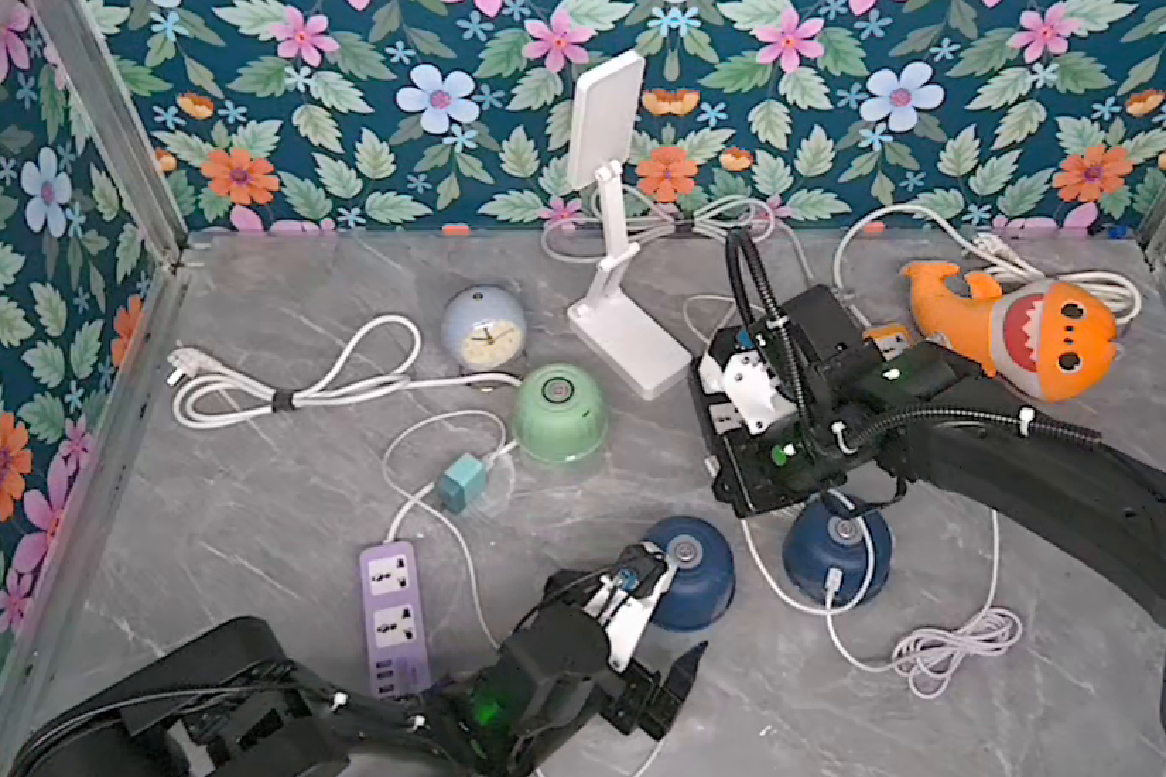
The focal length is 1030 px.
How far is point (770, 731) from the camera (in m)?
0.868
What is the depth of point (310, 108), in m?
1.123
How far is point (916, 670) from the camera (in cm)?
88.5
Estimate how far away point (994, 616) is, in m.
0.909
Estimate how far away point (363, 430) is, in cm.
105.8
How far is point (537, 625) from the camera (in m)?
0.690
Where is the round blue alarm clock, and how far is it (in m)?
(484, 327), 1.041 m
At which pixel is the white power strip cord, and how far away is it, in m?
(997, 254), 1.179 m
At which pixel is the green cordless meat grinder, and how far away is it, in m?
(560, 410), 0.944 m
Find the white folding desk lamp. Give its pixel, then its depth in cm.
(605, 103), 86.7 cm
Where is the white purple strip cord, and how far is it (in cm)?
(379, 358), 111.6 cm
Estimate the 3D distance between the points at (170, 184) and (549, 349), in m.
0.492
